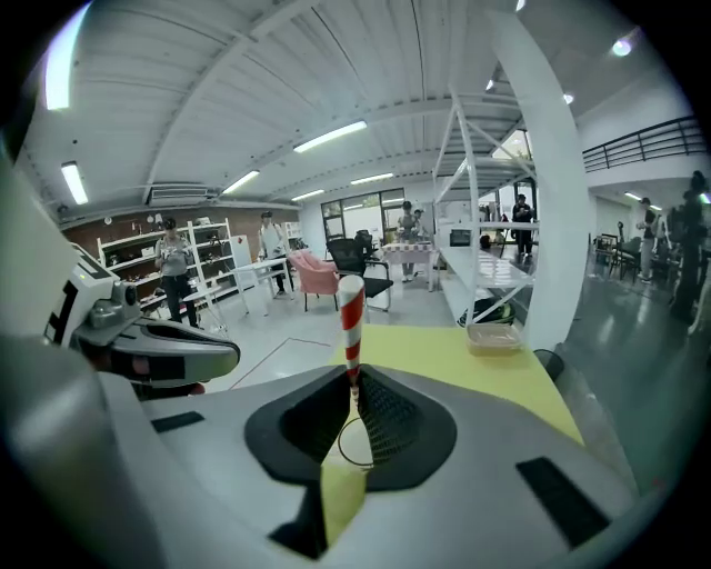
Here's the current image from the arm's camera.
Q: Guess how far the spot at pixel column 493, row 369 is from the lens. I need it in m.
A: About 0.35m
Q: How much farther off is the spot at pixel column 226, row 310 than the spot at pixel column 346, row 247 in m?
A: About 0.92m
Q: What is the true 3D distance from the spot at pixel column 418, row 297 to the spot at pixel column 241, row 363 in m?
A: About 2.46m
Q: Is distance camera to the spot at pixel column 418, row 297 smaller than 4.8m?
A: Yes
